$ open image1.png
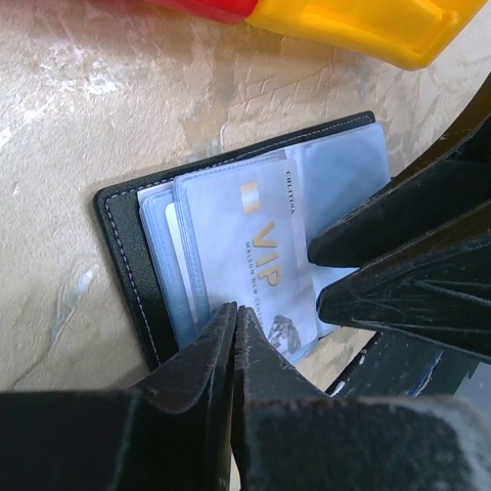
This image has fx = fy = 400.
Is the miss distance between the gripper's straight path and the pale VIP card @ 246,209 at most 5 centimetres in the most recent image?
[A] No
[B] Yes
B
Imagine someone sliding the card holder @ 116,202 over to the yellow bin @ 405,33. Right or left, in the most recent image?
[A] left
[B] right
B
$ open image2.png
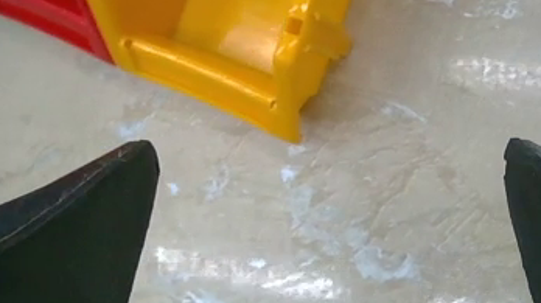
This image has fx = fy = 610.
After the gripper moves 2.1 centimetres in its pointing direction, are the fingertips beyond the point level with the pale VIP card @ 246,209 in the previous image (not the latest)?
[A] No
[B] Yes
A
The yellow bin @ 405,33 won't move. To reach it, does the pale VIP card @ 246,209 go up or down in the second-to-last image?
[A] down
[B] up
B
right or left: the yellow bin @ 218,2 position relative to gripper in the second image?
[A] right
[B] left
B
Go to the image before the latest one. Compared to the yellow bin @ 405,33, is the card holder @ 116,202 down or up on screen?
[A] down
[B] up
A
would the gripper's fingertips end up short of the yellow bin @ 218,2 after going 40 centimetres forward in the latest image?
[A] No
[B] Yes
A
